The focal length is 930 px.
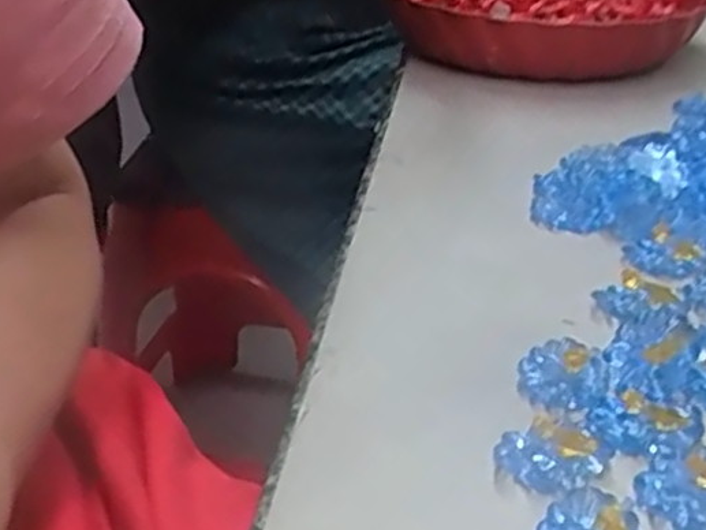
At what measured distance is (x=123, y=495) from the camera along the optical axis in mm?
342

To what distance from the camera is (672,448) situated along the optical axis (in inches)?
12.02

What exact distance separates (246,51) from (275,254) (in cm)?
21.9

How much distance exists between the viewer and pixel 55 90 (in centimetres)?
27.3

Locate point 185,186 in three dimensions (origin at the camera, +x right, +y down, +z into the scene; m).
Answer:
(-0.185, -0.087, 1.014)

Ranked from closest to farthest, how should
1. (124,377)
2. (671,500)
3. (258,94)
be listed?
(671,500), (124,377), (258,94)

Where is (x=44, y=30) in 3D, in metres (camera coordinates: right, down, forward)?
(-0.089, -0.068, 0.265)

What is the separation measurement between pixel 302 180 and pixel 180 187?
0.159 meters

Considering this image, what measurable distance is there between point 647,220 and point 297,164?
0.535 meters

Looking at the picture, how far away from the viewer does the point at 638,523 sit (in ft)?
0.911

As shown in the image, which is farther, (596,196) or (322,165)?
(322,165)

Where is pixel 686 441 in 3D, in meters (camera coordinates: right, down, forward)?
(0.110, 0.058, 0.308)

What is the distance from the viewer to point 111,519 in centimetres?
33.0

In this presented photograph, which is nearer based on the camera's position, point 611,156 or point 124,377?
point 124,377

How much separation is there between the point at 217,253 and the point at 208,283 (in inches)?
18.25

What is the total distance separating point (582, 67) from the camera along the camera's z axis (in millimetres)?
632

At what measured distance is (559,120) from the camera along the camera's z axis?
603 millimetres

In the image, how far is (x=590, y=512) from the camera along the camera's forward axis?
0.281 metres

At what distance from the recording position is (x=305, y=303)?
1.004 meters

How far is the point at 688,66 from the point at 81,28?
0.572m

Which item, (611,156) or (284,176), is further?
(284,176)

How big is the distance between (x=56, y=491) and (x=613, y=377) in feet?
0.668

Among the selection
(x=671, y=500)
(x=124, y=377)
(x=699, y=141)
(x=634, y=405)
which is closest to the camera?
(x=671, y=500)
